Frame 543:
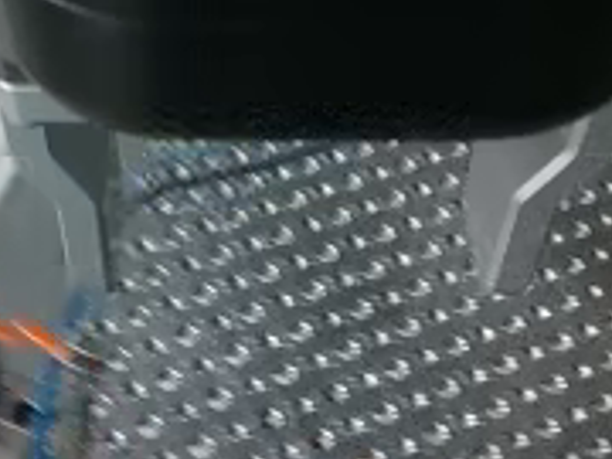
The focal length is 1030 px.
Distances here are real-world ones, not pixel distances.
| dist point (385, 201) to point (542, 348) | 0.089 meters. |
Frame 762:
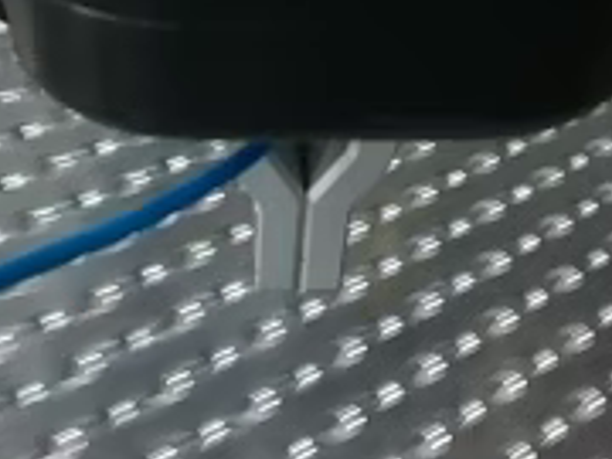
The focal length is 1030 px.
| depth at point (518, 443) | 0.244 meters. |
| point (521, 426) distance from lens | 0.247 meters. |
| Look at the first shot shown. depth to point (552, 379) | 0.422 meters. |
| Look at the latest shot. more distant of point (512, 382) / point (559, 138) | Point (559, 138). |
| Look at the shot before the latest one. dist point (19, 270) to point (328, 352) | 0.125 meters. |
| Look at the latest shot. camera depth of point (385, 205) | 0.287 meters. |
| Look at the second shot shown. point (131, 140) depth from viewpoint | 0.278 meters. |
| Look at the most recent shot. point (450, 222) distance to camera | 0.290 meters. |
